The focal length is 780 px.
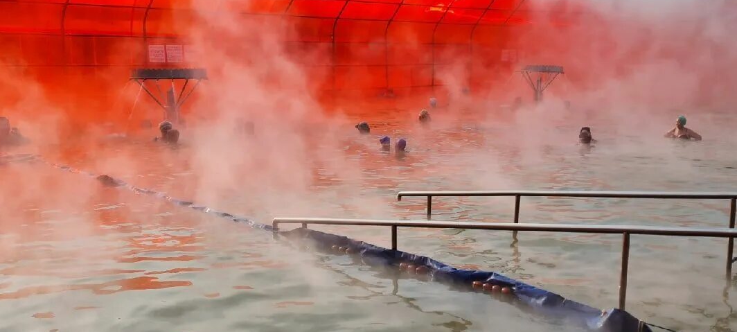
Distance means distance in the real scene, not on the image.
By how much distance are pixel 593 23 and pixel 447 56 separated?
4.85 metres

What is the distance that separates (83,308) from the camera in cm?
456

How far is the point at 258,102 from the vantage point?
1771cm

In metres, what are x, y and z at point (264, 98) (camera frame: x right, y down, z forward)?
(-2.38, -1.55, 18.00)

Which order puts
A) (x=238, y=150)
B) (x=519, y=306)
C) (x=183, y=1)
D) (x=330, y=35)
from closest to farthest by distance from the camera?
(x=519, y=306), (x=238, y=150), (x=183, y=1), (x=330, y=35)

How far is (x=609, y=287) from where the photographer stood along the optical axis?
5018 mm

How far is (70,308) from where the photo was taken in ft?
14.9

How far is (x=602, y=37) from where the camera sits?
23690 millimetres

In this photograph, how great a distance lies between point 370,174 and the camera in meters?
9.97

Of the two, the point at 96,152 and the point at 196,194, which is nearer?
the point at 196,194

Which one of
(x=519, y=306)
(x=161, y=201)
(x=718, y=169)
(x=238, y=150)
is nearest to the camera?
(x=519, y=306)

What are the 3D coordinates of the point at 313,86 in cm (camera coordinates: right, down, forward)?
(-135, -197, 1936)

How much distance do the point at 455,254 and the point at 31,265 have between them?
3031mm

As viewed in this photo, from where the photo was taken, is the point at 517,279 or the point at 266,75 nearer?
the point at 517,279

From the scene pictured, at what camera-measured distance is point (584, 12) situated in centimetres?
2346

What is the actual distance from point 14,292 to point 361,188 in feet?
15.0

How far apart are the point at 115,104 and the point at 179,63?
5.67 ft

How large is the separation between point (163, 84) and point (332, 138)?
4825 millimetres

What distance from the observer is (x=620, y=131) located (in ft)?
50.6

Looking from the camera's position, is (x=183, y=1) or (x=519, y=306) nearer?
(x=519, y=306)

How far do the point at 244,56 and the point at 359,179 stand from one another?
9.00m

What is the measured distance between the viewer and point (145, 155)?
1150cm

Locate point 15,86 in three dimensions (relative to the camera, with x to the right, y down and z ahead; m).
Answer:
(-6.41, -1.45, 14.56)
